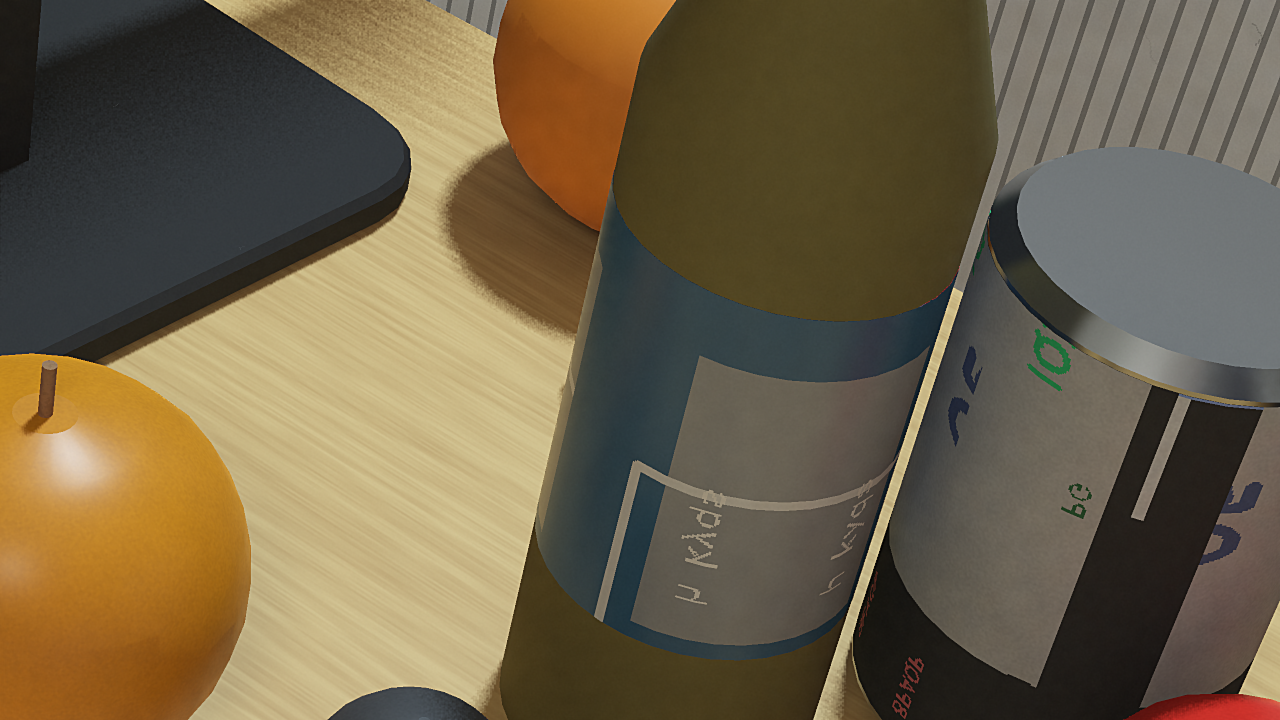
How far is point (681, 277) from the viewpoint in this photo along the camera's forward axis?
1.507 ft

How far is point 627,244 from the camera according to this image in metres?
0.47

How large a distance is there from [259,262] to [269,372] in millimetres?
30

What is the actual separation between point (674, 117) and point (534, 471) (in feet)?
0.53

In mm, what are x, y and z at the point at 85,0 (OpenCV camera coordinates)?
(-133, -86, 688)

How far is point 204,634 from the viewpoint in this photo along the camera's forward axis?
0.48 meters

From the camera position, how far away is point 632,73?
2.034 feet

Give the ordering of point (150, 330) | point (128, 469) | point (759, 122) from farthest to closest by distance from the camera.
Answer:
1. point (150, 330)
2. point (128, 469)
3. point (759, 122)

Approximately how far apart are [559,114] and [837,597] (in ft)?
0.54

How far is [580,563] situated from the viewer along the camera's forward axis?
502 mm

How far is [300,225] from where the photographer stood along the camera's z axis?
2.074ft

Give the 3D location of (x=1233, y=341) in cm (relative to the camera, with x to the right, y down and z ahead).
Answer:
(10.1, -0.3, 48.5)

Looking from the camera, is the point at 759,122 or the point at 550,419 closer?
the point at 759,122

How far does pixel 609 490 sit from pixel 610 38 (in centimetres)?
16.1

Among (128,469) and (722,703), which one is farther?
(722,703)

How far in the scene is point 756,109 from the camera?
0.44 meters

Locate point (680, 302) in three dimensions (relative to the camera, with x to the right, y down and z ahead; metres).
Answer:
(0.007, -0.009, 0.462)

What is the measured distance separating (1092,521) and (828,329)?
0.07 metres

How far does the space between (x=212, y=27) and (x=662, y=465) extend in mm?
255

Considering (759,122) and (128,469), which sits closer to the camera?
(759,122)

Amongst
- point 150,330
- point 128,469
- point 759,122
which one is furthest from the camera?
point 150,330

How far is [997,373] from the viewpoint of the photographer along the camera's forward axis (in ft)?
1.64

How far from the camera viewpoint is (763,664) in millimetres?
505
